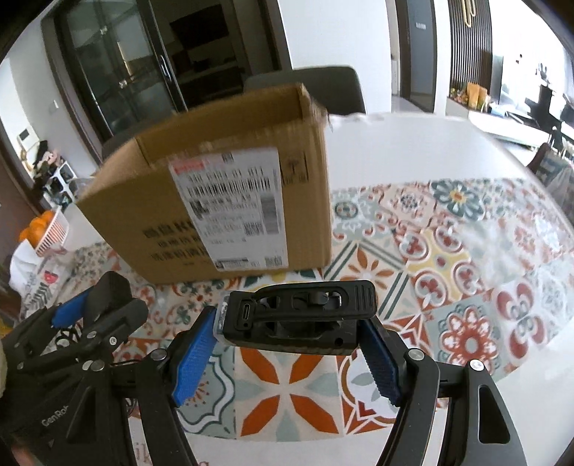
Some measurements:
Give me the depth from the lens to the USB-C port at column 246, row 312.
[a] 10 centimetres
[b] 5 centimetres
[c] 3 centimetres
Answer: a
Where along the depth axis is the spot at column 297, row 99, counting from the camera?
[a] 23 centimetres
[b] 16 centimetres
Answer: a
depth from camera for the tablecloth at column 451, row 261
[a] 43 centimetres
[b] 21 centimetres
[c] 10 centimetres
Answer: b
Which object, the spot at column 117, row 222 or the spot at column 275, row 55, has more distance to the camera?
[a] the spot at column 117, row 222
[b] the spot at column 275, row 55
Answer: b
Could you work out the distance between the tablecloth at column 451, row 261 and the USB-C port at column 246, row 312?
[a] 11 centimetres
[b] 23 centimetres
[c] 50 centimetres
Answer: b
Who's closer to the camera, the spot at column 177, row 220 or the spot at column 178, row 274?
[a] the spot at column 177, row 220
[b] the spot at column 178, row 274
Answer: a
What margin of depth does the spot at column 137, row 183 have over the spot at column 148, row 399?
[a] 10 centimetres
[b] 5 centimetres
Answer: a
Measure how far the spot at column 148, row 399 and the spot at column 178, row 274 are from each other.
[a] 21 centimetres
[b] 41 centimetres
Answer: a
